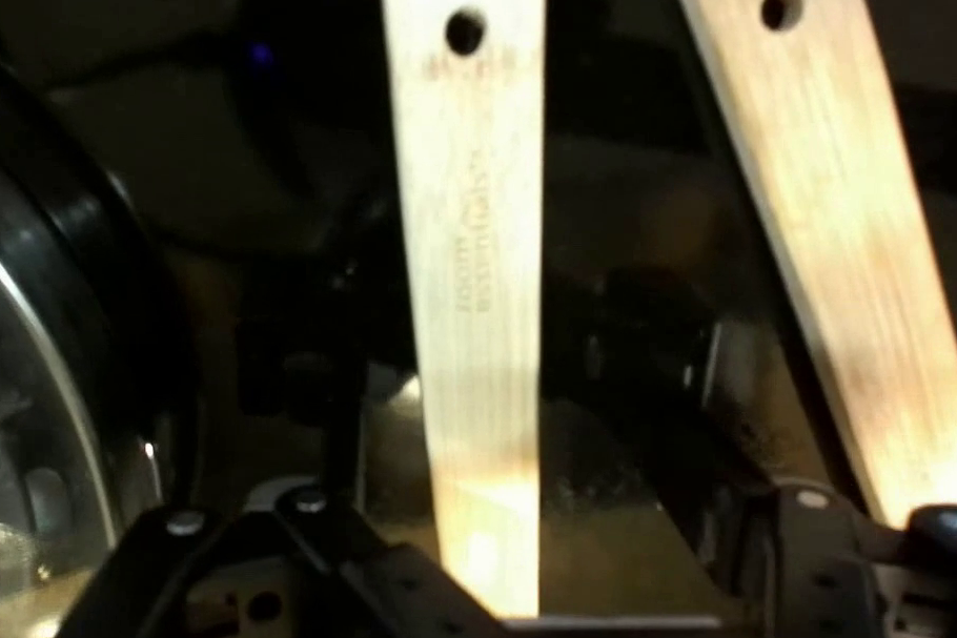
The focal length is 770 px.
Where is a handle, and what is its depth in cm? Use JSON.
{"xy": [476, 262], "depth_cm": 14.5}
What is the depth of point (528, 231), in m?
0.14
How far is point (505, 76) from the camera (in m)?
0.13
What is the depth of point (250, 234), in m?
0.15
